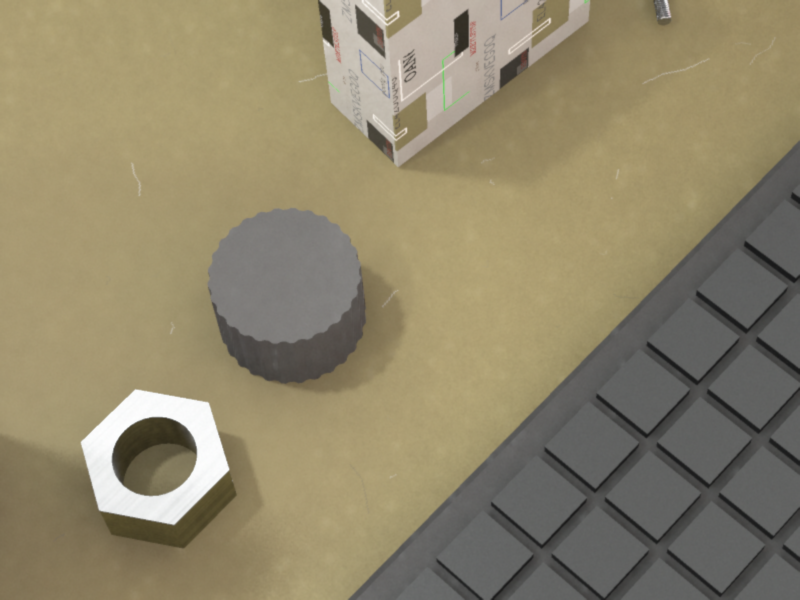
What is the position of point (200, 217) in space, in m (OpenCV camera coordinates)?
(-0.053, -0.022, 0.506)

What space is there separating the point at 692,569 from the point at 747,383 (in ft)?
0.163

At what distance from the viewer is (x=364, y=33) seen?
467 mm

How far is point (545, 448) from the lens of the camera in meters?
0.454

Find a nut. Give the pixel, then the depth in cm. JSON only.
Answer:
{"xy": [141, 433], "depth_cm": 46.7}

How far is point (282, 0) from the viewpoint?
537mm

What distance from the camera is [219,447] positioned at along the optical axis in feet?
1.497

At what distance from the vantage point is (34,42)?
0.534 metres

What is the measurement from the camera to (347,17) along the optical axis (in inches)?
18.48

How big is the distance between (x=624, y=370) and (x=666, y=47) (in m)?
0.109

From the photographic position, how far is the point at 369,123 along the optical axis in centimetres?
50.6

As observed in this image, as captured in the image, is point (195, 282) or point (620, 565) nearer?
point (620, 565)

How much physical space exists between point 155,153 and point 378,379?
0.092 metres

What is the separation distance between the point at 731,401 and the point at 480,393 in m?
0.063

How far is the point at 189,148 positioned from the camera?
51.6 cm

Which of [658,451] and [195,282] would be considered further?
[195,282]

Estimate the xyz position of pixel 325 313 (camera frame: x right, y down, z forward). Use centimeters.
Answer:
(-1.8, 0.3, 46.5)
